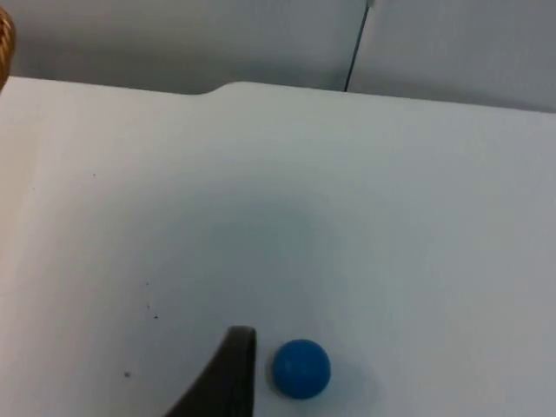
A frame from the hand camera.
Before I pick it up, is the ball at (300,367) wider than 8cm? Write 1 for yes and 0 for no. 0
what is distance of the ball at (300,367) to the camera 0.382m
